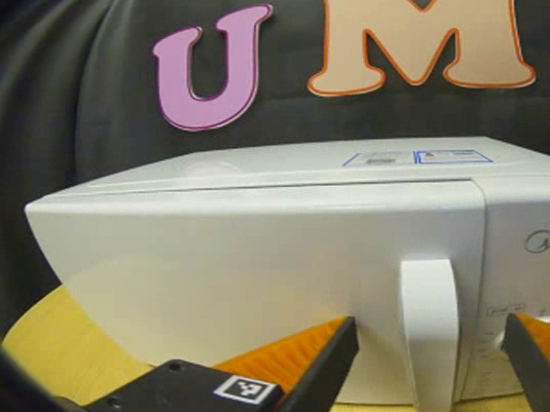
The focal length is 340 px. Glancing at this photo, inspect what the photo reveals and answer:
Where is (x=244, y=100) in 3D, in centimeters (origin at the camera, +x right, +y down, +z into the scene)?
(-6.6, -20.0, 54.9)

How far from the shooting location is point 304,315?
0.147 metres

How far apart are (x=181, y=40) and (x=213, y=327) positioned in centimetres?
60.9

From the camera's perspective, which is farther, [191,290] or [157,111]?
[157,111]

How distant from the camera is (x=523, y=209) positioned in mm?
91

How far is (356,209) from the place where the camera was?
4.50 inches

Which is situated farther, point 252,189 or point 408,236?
point 252,189

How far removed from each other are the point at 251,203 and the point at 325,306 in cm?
6.0

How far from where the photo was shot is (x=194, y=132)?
2.004ft

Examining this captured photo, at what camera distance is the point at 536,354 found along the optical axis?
0.237ft

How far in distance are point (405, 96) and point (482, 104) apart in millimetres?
123

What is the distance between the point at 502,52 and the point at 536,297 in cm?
46.8

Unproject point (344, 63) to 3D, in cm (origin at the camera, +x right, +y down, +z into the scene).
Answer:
(8.9, -25.0, 46.0)

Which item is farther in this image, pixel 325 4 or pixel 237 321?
pixel 325 4

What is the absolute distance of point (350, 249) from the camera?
0.122 m

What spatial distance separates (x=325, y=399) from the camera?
9.6 cm

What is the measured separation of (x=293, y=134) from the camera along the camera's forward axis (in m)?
0.530

